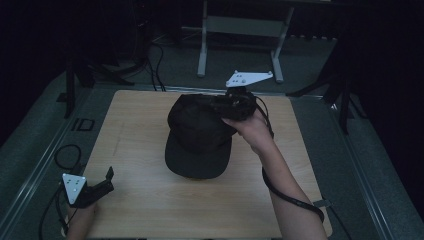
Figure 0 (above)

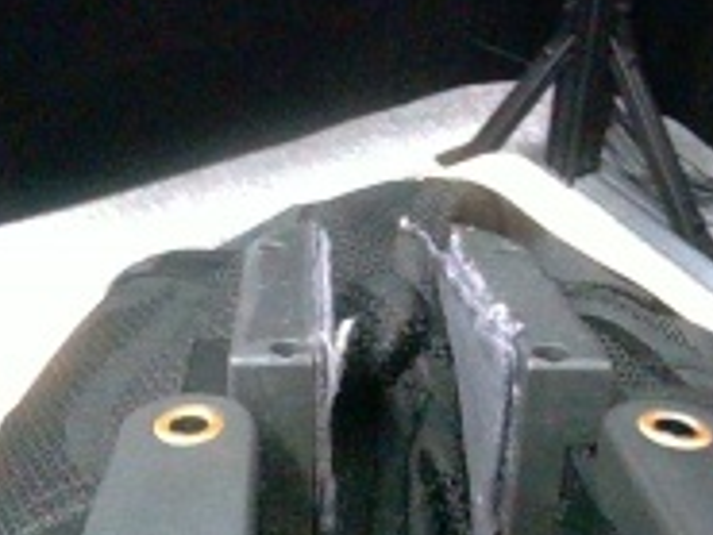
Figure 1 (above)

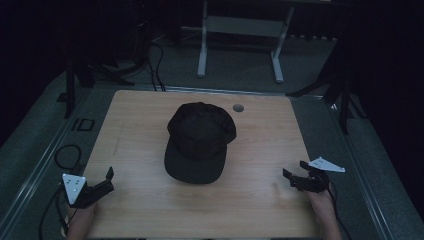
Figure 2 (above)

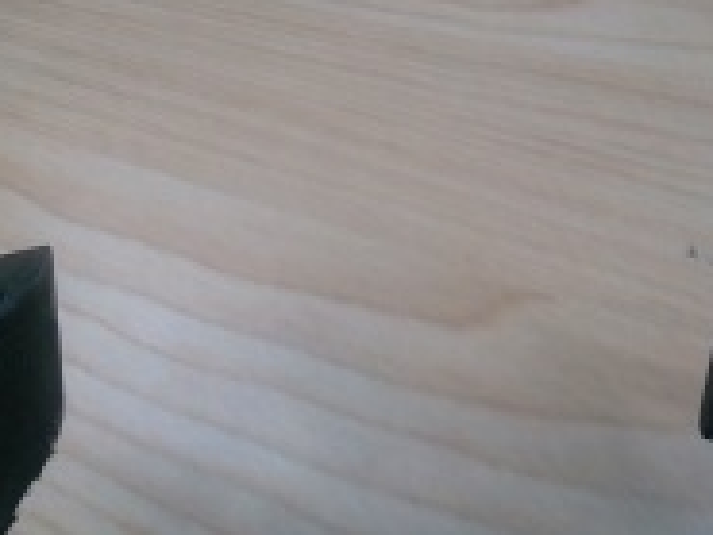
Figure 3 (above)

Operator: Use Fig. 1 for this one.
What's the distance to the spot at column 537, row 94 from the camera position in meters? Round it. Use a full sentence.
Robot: As far as I can tell, the spot at column 537, row 94 is 1.6 meters from the camera.
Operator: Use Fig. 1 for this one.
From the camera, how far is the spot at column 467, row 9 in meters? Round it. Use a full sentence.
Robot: The distance between the lens and the spot at column 467, row 9 is 1.6 meters.
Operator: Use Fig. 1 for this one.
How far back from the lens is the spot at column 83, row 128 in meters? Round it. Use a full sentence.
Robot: In camera coordinates, the spot at column 83, row 128 has a depth of 1.3 meters.
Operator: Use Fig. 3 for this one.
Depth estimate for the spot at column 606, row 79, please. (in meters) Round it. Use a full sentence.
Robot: The spot at column 606, row 79 sits 0.2 meters from the camera.
